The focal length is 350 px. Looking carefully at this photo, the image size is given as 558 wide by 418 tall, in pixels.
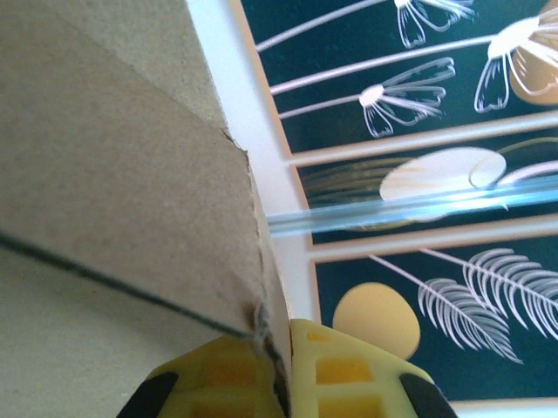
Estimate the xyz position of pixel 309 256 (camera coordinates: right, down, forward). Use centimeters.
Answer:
(7.9, 11.0, 83.4)

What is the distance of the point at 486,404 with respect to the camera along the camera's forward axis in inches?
25.57

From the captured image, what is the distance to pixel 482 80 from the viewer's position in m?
0.467

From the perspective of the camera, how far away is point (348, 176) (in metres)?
0.694

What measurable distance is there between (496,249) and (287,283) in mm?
471

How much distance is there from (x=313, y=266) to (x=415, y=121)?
1.357ft

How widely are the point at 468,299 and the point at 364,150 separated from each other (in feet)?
1.334

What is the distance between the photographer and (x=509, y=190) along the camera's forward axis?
77.0 cm

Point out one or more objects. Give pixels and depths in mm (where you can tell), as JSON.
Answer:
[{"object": "paper box", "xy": [113, 200]}, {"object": "patterned wall panels", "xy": [418, 174], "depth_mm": 704}]

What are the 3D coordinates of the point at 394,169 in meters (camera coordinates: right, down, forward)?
(0.231, -0.082, 0.679)

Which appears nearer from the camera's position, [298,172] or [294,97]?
[294,97]

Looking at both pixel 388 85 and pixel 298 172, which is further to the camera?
pixel 298 172

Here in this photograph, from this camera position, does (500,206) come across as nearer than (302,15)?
No

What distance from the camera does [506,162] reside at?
0.680 meters

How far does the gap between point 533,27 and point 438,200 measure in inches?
17.77

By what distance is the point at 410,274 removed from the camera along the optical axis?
0.772m

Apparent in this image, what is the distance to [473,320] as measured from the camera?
711 mm

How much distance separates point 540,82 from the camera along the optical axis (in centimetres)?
47.8
